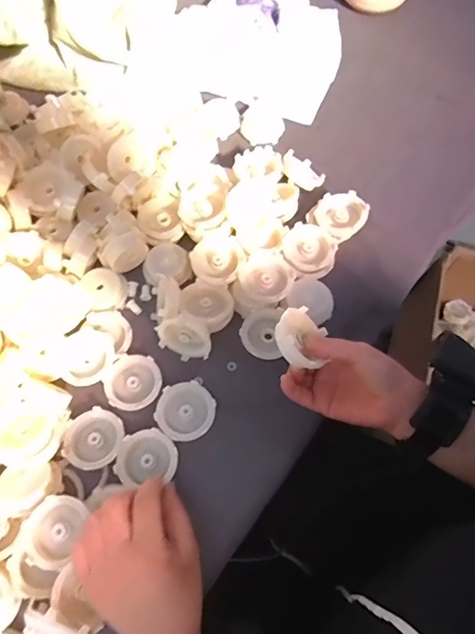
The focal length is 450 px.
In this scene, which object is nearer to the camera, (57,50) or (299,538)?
(299,538)

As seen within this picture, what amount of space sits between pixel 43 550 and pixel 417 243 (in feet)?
1.58

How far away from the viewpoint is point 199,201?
1.651 ft

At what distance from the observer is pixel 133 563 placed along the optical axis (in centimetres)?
29.9

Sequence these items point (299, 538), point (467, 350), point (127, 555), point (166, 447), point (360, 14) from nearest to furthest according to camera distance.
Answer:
1. point (127, 555)
2. point (467, 350)
3. point (166, 447)
4. point (299, 538)
5. point (360, 14)

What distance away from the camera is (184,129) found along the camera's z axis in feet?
1.83

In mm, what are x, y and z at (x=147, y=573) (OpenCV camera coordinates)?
(-59, 168, 298)

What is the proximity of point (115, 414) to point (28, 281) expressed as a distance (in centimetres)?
15.2

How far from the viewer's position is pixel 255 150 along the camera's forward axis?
544 millimetres

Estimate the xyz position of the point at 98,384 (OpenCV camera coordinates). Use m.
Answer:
(-0.135, 0.065, 0.441)

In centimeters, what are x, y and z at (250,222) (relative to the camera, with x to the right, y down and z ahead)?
(1.4, -10.0, 47.9)

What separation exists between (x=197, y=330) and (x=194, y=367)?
0.05 metres

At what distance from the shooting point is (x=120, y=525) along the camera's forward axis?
0.32 metres

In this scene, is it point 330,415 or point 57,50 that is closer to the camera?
point 330,415

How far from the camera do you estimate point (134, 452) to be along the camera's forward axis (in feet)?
1.39

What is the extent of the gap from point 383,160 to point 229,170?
186 mm

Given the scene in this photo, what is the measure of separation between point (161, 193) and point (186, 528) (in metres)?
0.34

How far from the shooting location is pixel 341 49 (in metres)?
0.62

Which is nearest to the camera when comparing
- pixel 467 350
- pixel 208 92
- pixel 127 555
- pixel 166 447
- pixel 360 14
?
pixel 127 555

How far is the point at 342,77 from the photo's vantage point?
1.913 ft

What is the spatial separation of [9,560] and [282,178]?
0.46 m

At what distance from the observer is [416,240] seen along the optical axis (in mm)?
519

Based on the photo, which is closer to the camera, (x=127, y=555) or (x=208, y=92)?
(x=127, y=555)
